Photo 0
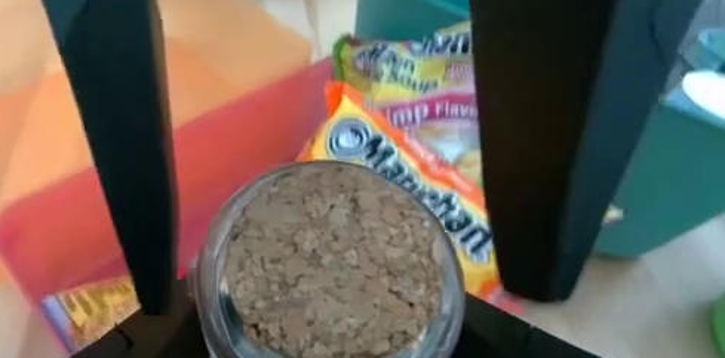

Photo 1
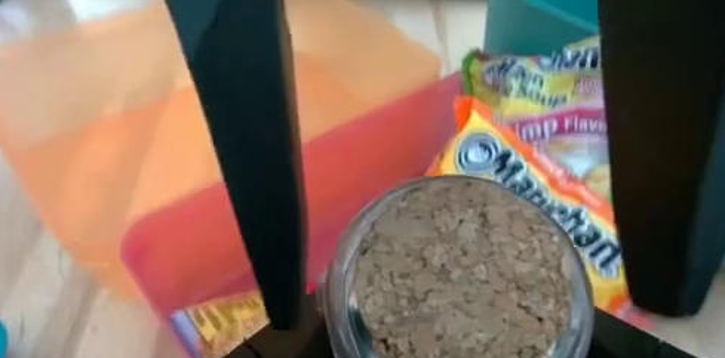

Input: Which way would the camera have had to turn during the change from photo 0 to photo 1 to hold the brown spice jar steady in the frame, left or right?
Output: Right.
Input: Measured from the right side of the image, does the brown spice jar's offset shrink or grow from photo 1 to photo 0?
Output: Grow.
